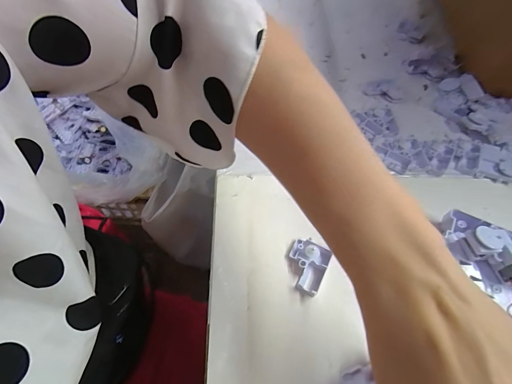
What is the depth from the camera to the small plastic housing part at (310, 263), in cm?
27.4
